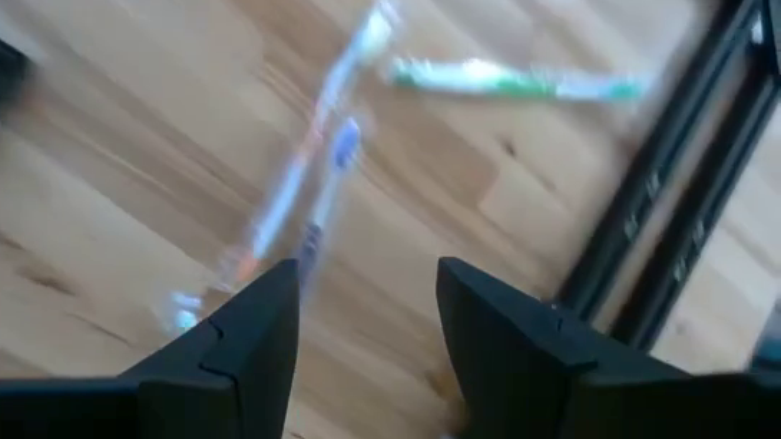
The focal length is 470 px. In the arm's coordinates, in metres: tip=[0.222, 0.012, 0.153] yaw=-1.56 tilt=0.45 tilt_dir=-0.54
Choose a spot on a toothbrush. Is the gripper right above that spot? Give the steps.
Toothbrush: pixel (346, 144)
Spot straight below the gripper: (278, 231)
Error right in the picture ≈ 0.042 m
Error up in the picture ≈ 0.054 m
Picture right, in the arm's axes = (cos(yaw), sin(yaw)) = (cos(-1.56), sin(-1.56)) = (0.011, -1.000)
Picture up, in the arm's axes = (-sin(yaw), cos(yaw)) = (1.000, 0.011)
Move = error right × picture right + error up × picture up = 0.042 × (0.011, -1.000) + 0.054 × (1.000, 0.011) = (0.054, -0.041) m
Target = tip + move = (0.222, 0.012) + (0.054, -0.041) = (0.276, -0.029) m
Length of the move = √(0.054² + (-0.041)²) = 0.068 m
Lined up (within 0.02 m)? 0.068 ≥ 0.02, so no
